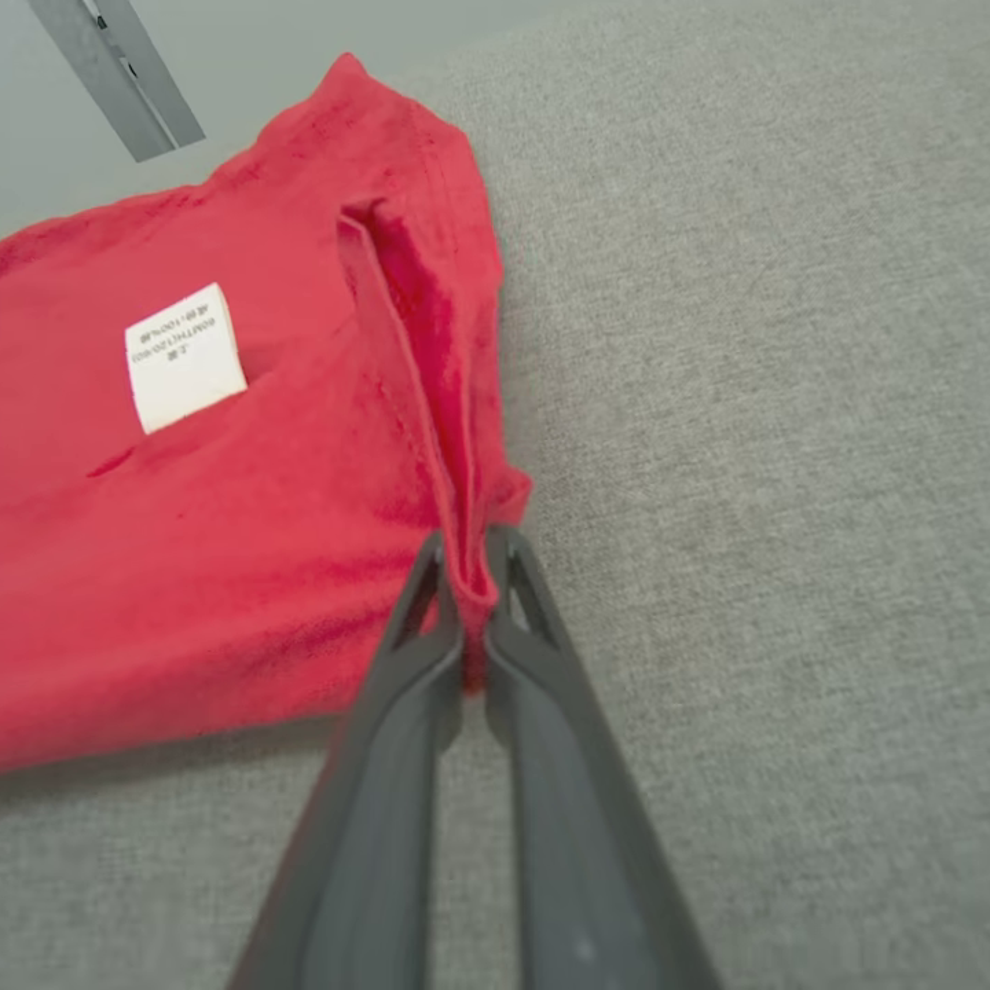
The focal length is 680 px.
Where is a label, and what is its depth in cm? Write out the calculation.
Pixel: (183, 359)
Opposite edges: (131, 380), (232, 335)
Span in the image = sqrt((232 - 131)^2 + (380 - 335)^2) = 111 px
Physical span ≈ 2.5 cm
Depth = focal length * physical span / span in the image = 680 * 2.5 / 111 = 15.3 cm
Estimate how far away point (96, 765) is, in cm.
14.0
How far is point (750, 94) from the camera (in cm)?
21.6
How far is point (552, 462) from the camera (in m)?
0.150
